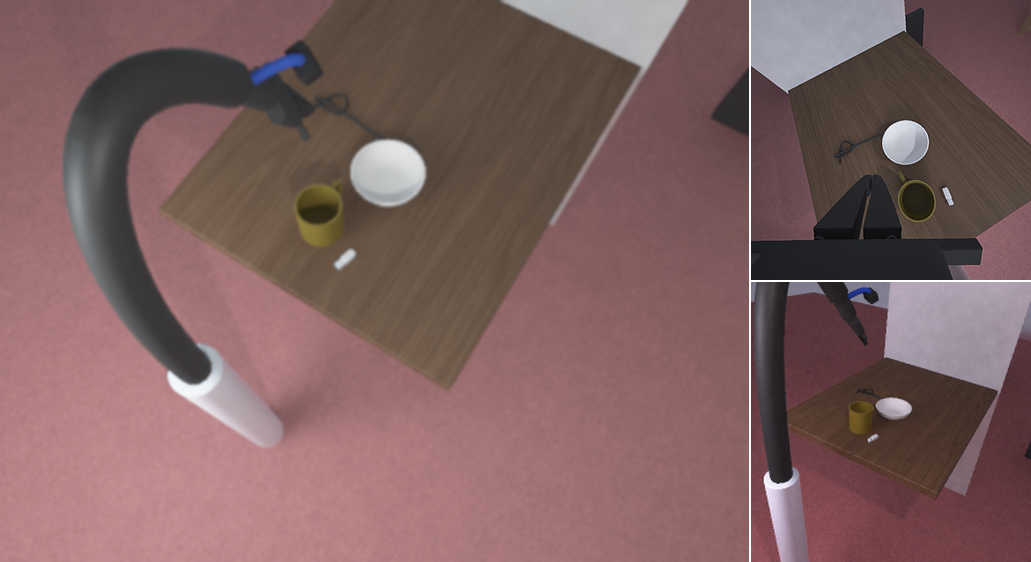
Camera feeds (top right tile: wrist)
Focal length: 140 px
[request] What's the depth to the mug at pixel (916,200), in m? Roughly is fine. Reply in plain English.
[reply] In camera coordinates, the mug at pixel (916,200) has a depth of 0.39 m.
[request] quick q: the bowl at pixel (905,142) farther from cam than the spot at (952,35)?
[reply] Nope
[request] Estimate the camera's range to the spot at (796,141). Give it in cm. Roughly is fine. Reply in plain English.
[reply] Relative to the camera, the spot at (796,141) sits at a depth of 141 cm.
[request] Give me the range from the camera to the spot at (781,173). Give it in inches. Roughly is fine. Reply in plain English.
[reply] From the lens, the spot at (781,173) is about 52 in away.
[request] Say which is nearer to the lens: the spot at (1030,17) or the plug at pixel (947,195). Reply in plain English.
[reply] Looking at the spot at (1030,17) and the plug at pixel (947,195), what sits nearer the lens is the plug at pixel (947,195).
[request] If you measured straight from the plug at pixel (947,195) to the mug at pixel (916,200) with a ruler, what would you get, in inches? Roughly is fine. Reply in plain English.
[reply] The real-world distance between the plug at pixel (947,195) and the mug at pixel (916,200) is approximately 3 in.
